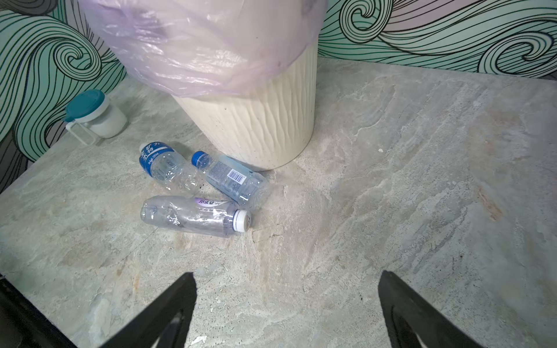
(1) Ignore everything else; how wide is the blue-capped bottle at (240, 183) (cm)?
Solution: It measures about 5.3cm.
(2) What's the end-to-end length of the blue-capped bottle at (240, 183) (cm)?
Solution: I make the blue-capped bottle at (240, 183) about 15.8cm.
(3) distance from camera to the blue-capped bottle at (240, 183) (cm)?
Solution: Depth: 31.6cm.
